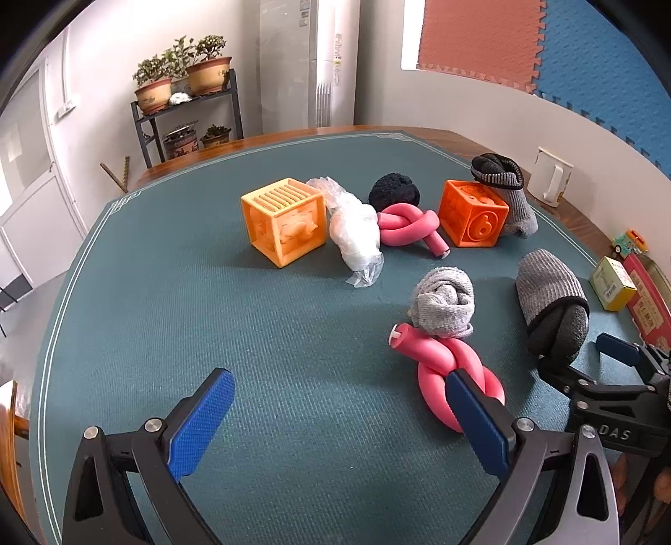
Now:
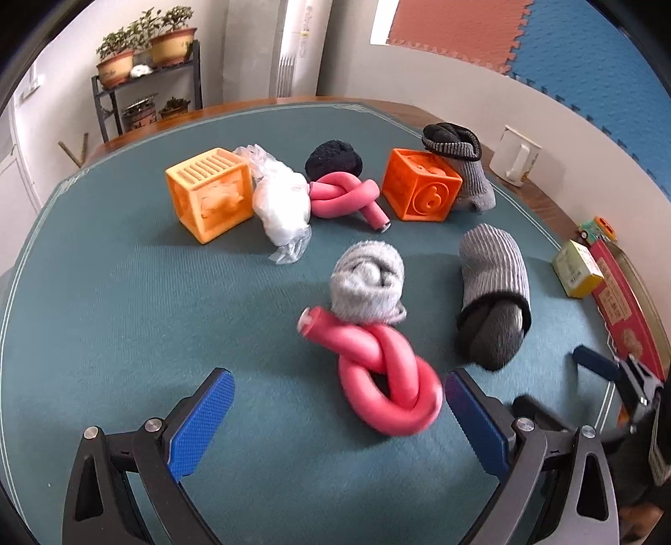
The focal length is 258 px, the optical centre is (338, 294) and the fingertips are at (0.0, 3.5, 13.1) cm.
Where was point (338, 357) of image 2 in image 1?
[416, 368]
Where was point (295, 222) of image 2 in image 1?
[369, 249]
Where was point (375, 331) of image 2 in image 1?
[450, 344]
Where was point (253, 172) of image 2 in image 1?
[327, 203]
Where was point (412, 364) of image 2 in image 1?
[481, 373]
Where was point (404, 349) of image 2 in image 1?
[474, 359]
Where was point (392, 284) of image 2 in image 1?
[468, 303]
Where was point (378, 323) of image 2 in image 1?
[452, 337]
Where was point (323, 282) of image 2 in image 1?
[396, 304]
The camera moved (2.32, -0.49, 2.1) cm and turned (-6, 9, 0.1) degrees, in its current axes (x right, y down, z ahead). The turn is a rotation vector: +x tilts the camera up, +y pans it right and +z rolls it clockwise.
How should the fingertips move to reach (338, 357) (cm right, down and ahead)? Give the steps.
Same point in image 1: (416, 368)
Lens distortion: too large to triangulate
Depth ≈ 14.2 cm
Right of the camera = (x − centre x) × depth ÷ focal length = (338 − 338) × 14.2 ÷ 258 = 0.0 cm
Down from the camera = (y − centre y) × depth ÷ focal length = (357 − 294) × 14.2 ÷ 258 = 3.5 cm
Offset = (right, down, depth) − fingertips = (0.0, 3.5, 14.2) − (0.0, 3.5, 13.1) = (0.0, 0.0, 1.1) cm
Between the fingers? maybe
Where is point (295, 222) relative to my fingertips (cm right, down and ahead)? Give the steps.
Same point in image 1: (369, 249)
Lens distortion: too large to triangulate
Depth ≈ 17.2 cm
Right of the camera ≈ -3.0 cm
Down from the camera ≈ -5.0 cm
Offset = (right, down, depth) − fingertips = (-3.0, -5.0, 17.2) − (0.0, 3.5, 13.1) = (-3.0, -8.5, 4.1) cm
Between the fingers? no
